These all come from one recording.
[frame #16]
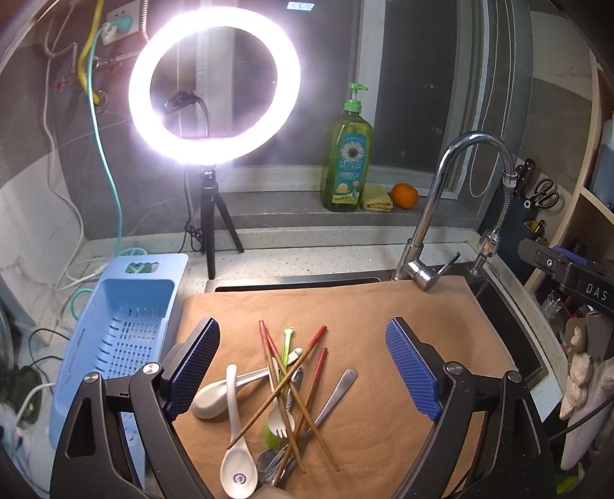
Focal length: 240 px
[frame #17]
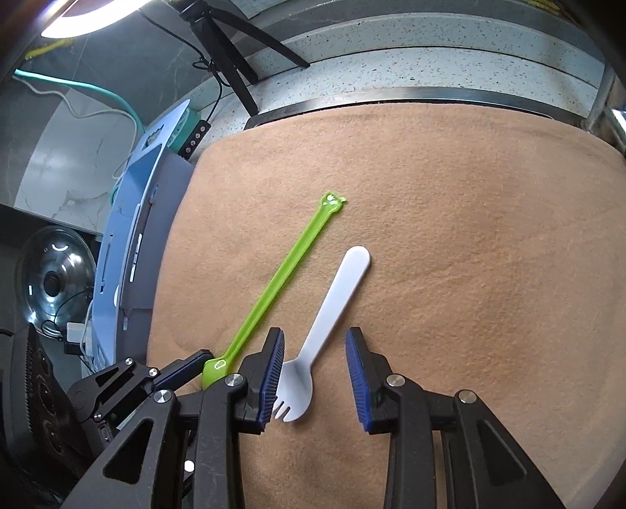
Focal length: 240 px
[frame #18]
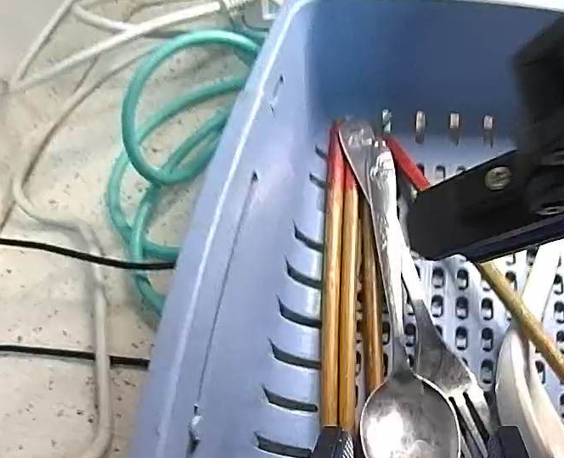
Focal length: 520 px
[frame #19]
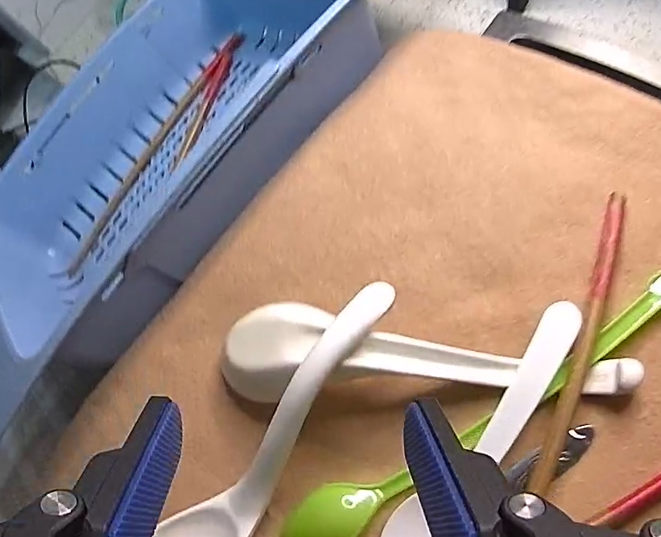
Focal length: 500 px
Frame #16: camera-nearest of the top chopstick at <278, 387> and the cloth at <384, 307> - The top chopstick
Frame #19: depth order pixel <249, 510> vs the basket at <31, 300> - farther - The basket at <31, 300>
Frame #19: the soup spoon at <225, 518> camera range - 176mm
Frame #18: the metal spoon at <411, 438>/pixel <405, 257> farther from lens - Pixel <405, 257>
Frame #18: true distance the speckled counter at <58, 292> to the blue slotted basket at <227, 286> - 146mm
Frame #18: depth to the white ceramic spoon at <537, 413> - 152mm
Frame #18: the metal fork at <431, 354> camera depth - 186mm
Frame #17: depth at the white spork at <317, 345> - 129mm
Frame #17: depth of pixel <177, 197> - 232mm
